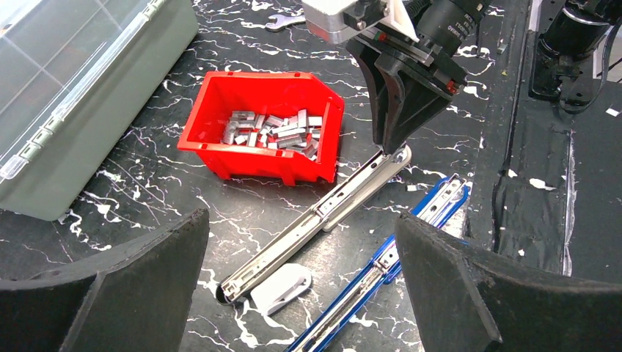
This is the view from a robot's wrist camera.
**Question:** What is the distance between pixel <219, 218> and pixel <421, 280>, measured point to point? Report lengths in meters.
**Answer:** The estimated distance from pixel <421, 280> to pixel <219, 218> is 0.326 m.

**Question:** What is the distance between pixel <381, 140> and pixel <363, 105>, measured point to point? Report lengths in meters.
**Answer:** The estimated distance from pixel <363, 105> to pixel <381, 140> is 0.140 m.

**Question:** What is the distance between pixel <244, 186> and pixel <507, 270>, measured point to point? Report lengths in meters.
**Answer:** The estimated distance from pixel <507, 270> to pixel <244, 186> is 0.365 m.

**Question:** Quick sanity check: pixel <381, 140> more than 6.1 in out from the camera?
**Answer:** yes

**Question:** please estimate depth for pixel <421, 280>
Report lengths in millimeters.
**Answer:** The distance from the camera to pixel <421, 280> is 115 mm.

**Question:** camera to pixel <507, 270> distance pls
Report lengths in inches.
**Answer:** From the viewpoint of this photo, pixel <507, 270> is 3.1 in away.

